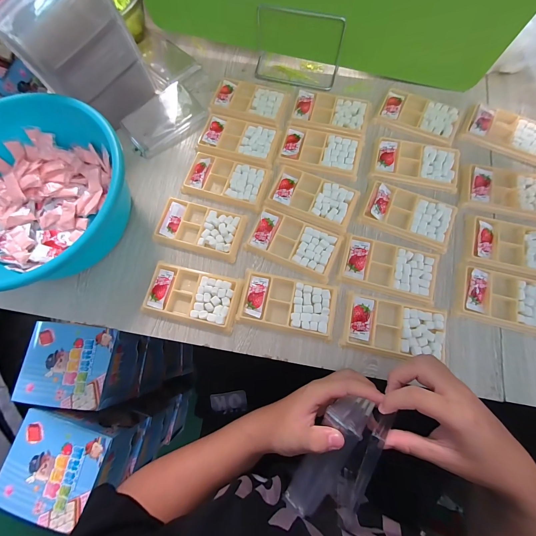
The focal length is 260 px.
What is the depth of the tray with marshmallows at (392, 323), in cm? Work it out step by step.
Edge pixels: (345, 318), (445, 338)
Actual size ≈ 13.9 cm
Size in pixels = √((445 − 345)² + (338 − 318)²) = 102 px
Depth = focal length × actual size ÷ size in pixels = 260 × 13.9 ÷ 102 = 35.4 cm
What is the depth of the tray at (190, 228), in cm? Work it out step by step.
Edge pixels: (160, 218), (241, 241)
Actual size ≈ 13.3 cm
Size in pixels = √((241 − 160)² + (241 − 218)²) = 84 px
Depth = focal length × actual size ÷ size in pixels = 260 × 13.3 ÷ 84 = 41.2 cm
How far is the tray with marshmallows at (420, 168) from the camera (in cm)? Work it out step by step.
Edge pixels: (372, 157), (458, 172)
Actual size ≈ 14.3 cm
Size in pixels = √((458 − 372)² + (172 − 157)²) = 87 px
Depth = focal length × actual size ÷ size in pixels = 260 × 14.3 ÷ 87 = 42.7 cm
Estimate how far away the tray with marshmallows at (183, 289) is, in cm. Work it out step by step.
Edge pixels: (149, 285), (237, 308)
Actual size ≈ 13.5 cm
Size in pixels = √((237 − 149)² + (308 − 285)²) = 91 px
Depth = focal length × actual size ÷ size in pixels = 260 × 13.5 ÷ 91 = 38.6 cm
